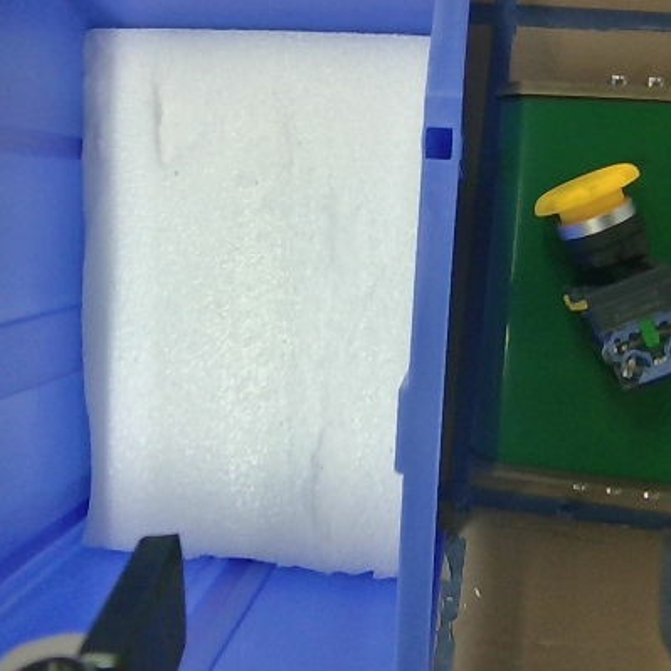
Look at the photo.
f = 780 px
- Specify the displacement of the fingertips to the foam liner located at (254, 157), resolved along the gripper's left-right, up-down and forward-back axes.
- The move is 6.1 cm left, 8.7 cm up and 21.5 cm forward.
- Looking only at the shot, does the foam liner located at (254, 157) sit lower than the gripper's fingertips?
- No.
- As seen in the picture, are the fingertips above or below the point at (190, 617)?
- In the picture, the fingertips are above the point at (190, 617).
